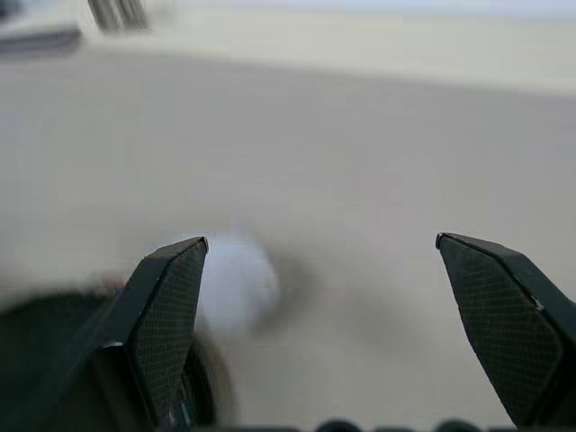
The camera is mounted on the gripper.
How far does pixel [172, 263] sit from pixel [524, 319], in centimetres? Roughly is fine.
~7 centimetres
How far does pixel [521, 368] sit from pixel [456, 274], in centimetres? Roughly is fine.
~3 centimetres
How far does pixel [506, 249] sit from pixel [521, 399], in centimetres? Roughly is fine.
~3 centimetres
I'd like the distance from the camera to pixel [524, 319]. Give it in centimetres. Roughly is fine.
~7 centimetres
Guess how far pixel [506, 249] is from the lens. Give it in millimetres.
~82 millimetres
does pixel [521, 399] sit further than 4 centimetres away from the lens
yes
